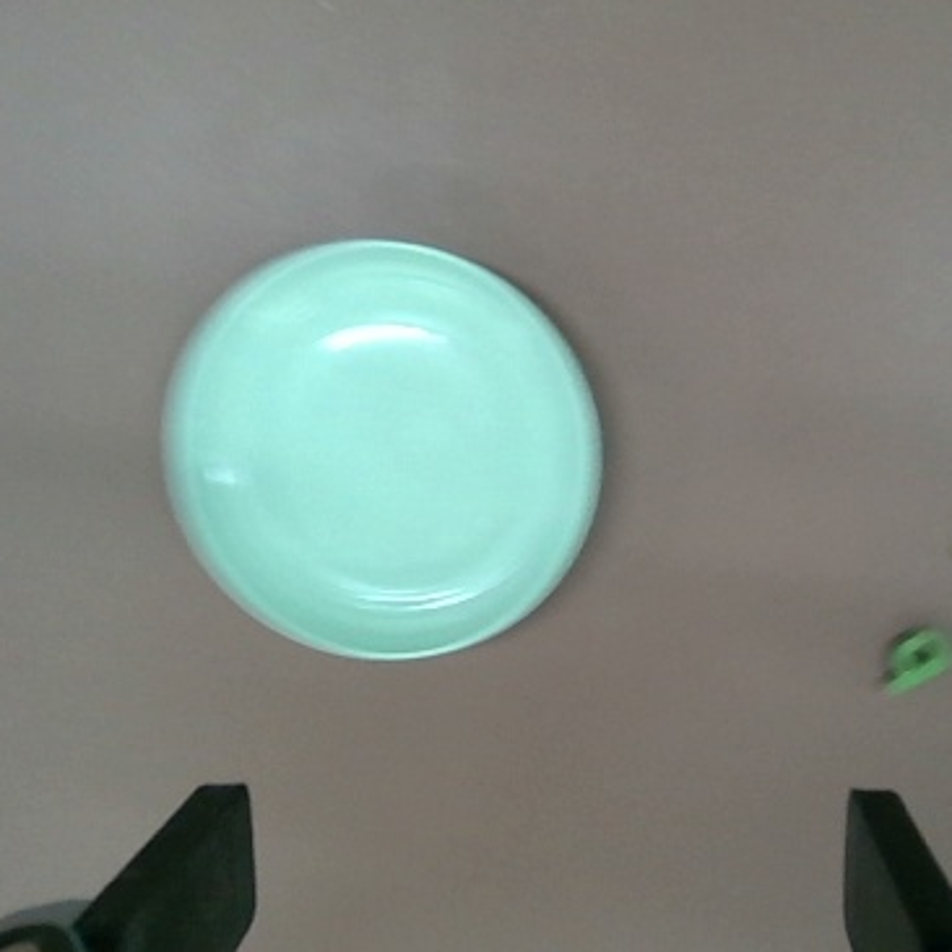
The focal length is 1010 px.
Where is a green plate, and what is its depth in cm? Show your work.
Position in the image: (381, 420)
Edges: (165, 451), (599, 451)
Apparent size = 599 - 165 = 434 px
True size ~ 20.5 cm
Distance from the camera = focal length * true size / apparent size = 1010 * 20.5 / 434 = 47.7 cm
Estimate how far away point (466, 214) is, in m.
0.480
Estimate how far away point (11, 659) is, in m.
0.521
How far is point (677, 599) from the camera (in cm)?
51.1
